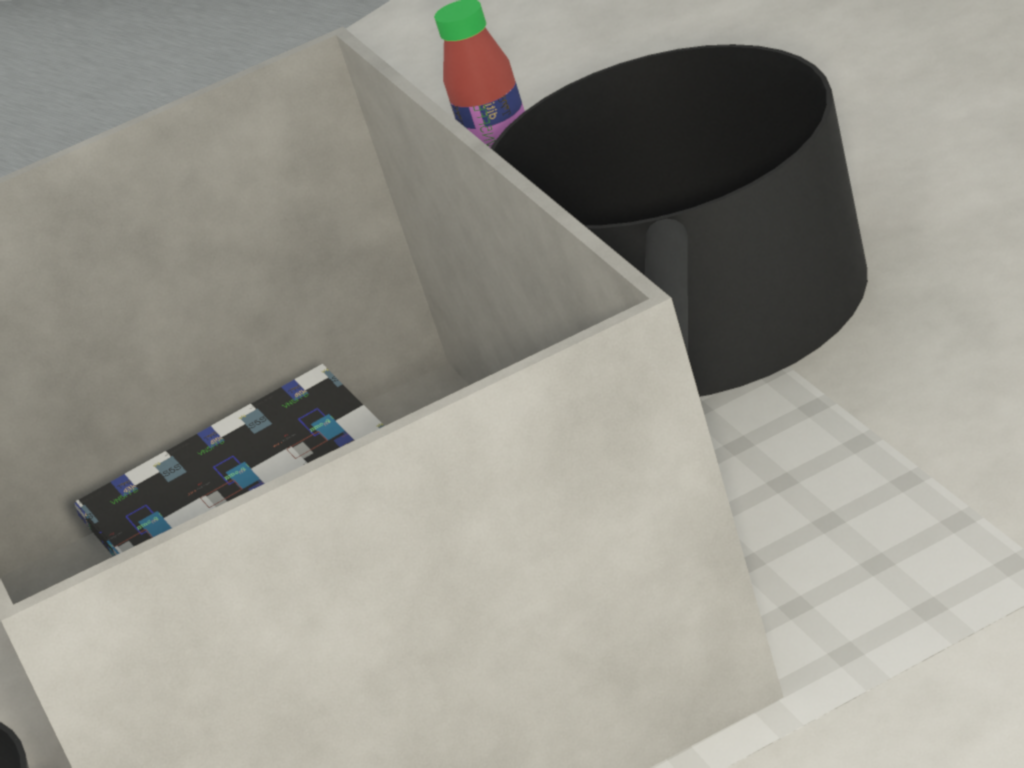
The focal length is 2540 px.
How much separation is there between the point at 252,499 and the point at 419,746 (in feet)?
0.50

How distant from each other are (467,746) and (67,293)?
40.6cm

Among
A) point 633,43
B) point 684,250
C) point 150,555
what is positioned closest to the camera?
point 150,555

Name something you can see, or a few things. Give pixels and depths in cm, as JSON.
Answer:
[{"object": "pot", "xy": [697, 150], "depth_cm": 152.0}]

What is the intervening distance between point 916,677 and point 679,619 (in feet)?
0.39

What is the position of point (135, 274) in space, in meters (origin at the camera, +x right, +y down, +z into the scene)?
(-0.205, -0.060, 1.383)

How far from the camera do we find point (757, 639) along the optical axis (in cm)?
114.2

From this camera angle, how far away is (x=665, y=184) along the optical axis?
153.3cm

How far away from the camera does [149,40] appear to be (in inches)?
176.87

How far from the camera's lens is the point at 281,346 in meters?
1.44

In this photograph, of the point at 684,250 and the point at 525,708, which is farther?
the point at 684,250

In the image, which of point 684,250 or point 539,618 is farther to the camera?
point 684,250

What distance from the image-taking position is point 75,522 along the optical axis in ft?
4.69

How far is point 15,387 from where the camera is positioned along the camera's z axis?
4.531 ft

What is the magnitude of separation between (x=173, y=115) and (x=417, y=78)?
0.50 meters

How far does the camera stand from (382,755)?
1.08 meters

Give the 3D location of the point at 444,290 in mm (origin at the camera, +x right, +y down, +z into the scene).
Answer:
(-37, -52, 1407)

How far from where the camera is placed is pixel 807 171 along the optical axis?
1.35 metres
